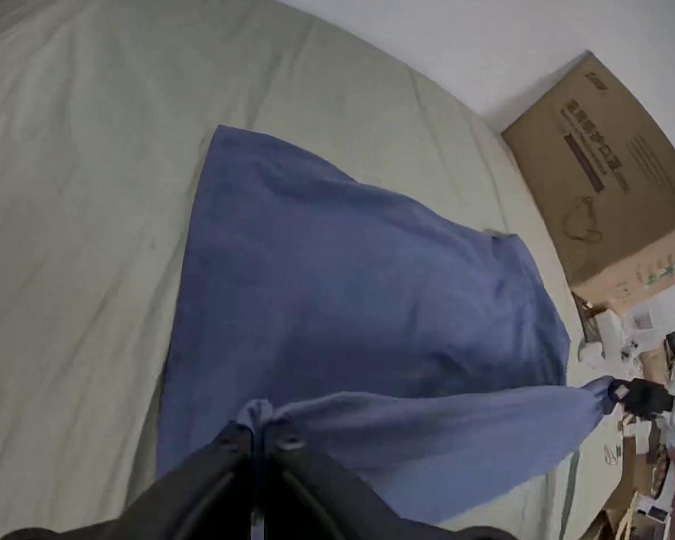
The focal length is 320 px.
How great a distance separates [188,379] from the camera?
183 mm

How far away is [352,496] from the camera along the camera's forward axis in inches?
2.46

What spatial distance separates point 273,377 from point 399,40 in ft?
3.02

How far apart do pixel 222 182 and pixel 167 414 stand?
0.643 feet

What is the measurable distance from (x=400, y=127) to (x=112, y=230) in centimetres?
48.1

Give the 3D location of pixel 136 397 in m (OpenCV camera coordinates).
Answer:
(-0.119, 0.078, 0.159)

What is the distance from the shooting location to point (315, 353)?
0.24m

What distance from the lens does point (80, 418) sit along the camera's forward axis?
134mm

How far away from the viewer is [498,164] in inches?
31.65

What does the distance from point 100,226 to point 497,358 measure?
0.46 metres

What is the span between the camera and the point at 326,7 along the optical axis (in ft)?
2.16

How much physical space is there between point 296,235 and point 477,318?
260 mm

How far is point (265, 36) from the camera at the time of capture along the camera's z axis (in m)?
0.46

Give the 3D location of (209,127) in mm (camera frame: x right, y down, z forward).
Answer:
(-122, -149, 292)

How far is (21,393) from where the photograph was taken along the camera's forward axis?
117mm

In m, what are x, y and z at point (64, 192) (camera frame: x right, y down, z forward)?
(-0.204, -0.066, 0.183)

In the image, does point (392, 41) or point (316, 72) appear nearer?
point (316, 72)

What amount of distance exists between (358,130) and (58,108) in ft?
1.23

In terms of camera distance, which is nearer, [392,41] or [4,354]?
[4,354]

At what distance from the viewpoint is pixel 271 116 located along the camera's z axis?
352 millimetres

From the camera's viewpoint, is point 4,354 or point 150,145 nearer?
point 4,354

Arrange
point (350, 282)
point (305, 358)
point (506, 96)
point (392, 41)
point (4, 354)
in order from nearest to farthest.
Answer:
1. point (4, 354)
2. point (305, 358)
3. point (350, 282)
4. point (392, 41)
5. point (506, 96)

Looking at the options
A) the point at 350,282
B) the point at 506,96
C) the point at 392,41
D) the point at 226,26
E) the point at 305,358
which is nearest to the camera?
the point at 305,358
